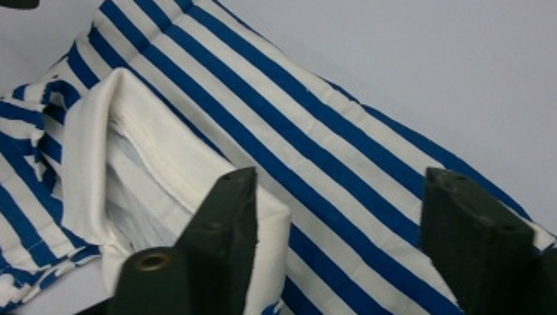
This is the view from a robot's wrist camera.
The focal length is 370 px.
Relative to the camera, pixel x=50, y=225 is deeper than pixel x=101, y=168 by 3cm.
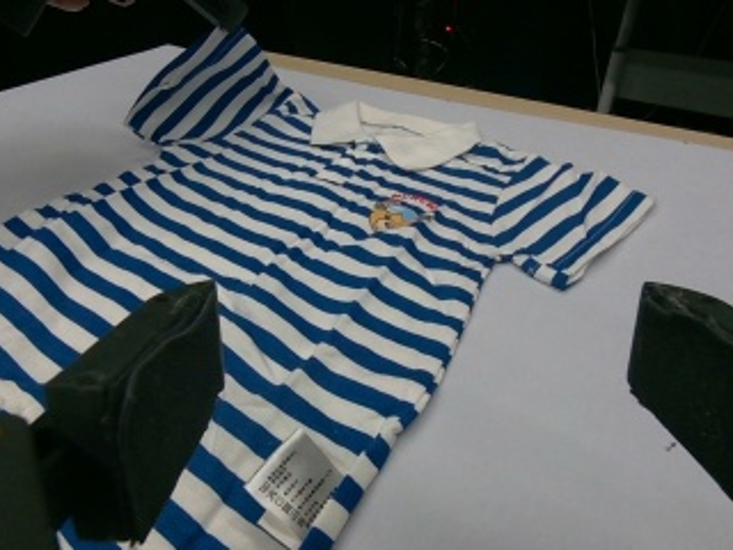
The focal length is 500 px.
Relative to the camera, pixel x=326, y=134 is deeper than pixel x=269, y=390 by 19cm.
